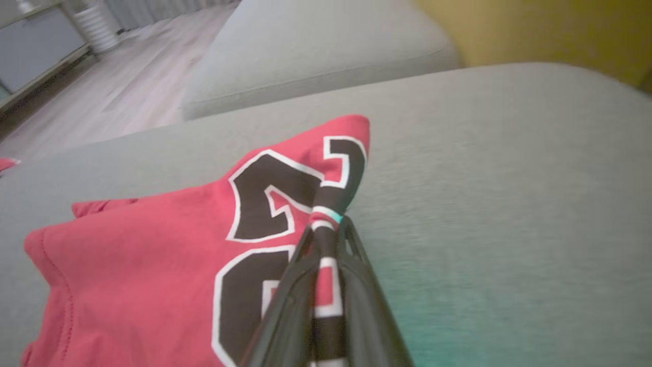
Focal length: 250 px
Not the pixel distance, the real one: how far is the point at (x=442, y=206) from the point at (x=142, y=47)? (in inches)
About 120.7in.

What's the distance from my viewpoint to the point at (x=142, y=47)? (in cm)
About 222.5cm.

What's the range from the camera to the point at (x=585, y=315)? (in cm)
About 12.0cm.

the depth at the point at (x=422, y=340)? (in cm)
About 12.5cm.

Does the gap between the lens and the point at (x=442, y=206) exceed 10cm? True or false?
True.

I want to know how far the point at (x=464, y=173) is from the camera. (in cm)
About 18.6cm.

